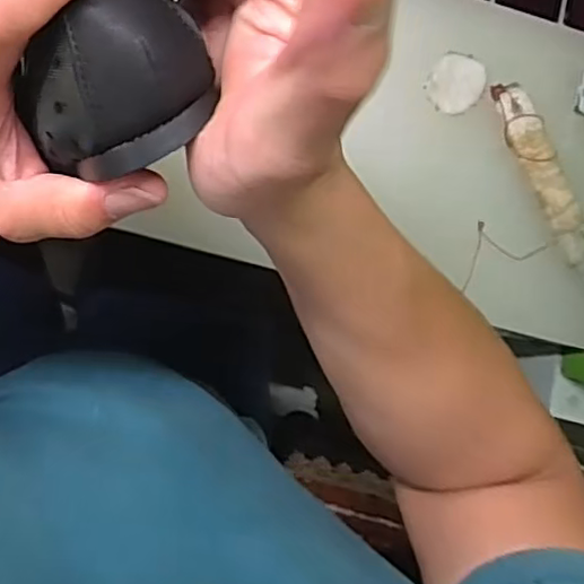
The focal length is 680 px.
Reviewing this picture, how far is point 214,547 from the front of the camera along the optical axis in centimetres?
32.0

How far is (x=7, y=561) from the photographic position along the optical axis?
0.306m

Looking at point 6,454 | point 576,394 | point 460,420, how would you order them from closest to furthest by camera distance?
point 460,420
point 6,454
point 576,394

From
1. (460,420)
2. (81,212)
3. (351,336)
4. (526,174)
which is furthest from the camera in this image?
(526,174)

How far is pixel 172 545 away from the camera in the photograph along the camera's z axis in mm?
320

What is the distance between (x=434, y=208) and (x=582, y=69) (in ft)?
0.549

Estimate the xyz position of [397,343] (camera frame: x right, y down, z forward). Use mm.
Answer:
(40, 18, 300)

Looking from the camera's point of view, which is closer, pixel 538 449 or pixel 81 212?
pixel 81 212

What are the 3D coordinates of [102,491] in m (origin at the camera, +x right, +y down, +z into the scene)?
(-0.096, 0.096, 0.351)

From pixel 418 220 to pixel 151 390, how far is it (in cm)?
22.6

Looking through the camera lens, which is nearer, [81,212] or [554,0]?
[81,212]

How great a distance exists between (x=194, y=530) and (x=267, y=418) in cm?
40.8

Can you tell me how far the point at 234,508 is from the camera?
1.119ft

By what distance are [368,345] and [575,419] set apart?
361 mm

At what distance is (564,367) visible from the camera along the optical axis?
23.35 inches

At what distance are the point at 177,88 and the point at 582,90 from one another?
17.72 inches

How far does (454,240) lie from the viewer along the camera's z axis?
1.673ft

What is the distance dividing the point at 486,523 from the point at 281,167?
25.7 centimetres

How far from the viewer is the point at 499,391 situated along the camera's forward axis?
36.4cm

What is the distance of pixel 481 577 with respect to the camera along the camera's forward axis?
341mm

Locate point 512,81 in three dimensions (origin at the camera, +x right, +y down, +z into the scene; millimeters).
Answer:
(162, -161, 524)

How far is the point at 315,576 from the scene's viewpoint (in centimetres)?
31.7

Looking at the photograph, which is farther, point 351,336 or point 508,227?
point 508,227
